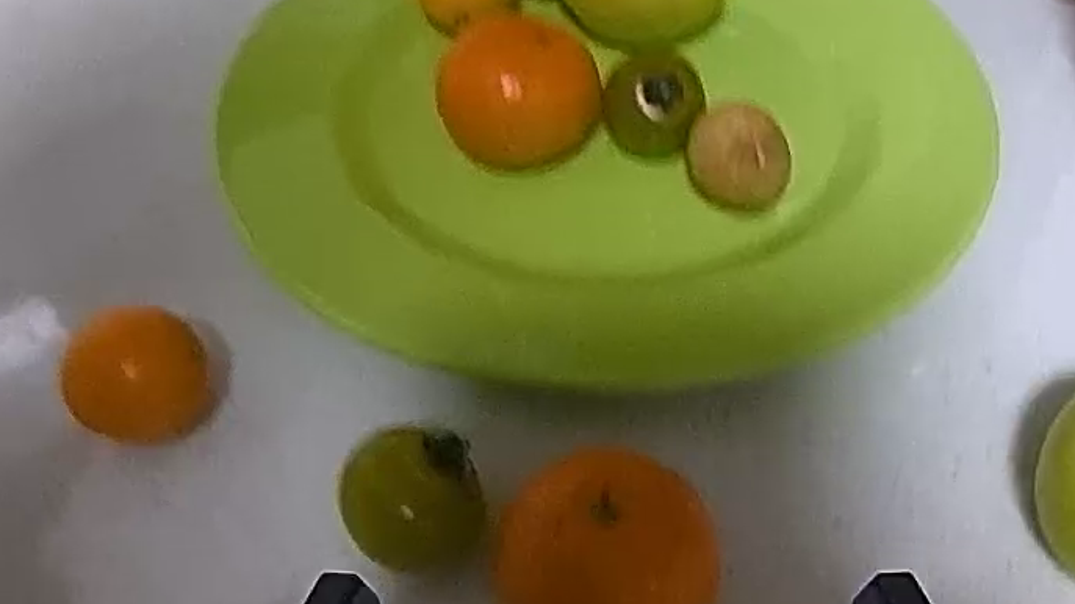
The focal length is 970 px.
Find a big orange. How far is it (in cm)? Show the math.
Position in the image: (604, 550)
Edge pixels: (495, 559), (719, 559)
Span in pixels = 719 - 495 = 224 px
Physical span ≈ 3.9 cm
Depth = focal length × physical span / span in pixels = 970 × 3.9 / 224 = 16.9 cm
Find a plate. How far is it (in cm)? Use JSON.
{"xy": [587, 274], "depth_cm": 23.1}
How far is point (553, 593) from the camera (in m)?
0.158
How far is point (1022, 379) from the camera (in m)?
0.220
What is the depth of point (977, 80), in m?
0.261
